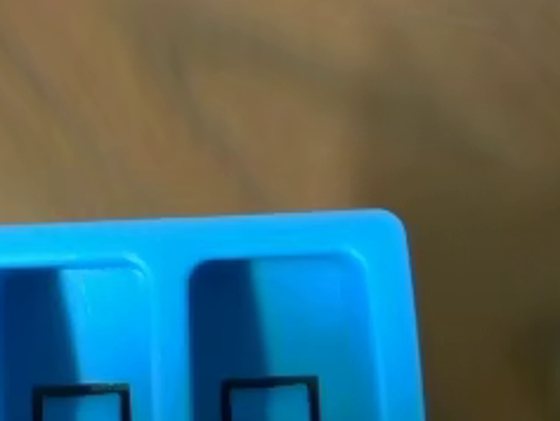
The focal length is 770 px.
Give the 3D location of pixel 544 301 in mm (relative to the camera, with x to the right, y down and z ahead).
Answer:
(71, 25, 216)

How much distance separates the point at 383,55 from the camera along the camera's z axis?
222mm

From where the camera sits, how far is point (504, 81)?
22.6 centimetres

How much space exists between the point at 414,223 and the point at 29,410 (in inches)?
5.93

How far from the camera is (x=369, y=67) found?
22.1 centimetres

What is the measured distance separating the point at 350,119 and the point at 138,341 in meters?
0.146

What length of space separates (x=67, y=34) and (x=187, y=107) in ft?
0.126

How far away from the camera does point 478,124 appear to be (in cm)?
22.2

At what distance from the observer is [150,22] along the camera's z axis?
0.213 metres

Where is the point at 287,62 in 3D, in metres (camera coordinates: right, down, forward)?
(0.001, -0.040, 0.217)

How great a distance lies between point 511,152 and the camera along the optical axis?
222 millimetres

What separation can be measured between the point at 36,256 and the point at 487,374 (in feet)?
0.532

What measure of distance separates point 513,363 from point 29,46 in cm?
15.7

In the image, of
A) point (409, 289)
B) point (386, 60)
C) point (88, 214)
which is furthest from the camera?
point (386, 60)

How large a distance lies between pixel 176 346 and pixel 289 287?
1.5 centimetres

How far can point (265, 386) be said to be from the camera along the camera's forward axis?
0.082 meters

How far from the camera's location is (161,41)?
21.3 cm

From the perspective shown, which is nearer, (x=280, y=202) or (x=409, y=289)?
(x=409, y=289)

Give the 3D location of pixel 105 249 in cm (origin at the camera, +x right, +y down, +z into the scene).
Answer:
(-1.8, 0.4, 7.6)

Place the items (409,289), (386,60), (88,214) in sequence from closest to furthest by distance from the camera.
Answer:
(409,289), (88,214), (386,60)

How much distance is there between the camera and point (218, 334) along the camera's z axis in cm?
8.1

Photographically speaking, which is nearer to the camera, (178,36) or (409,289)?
(409,289)
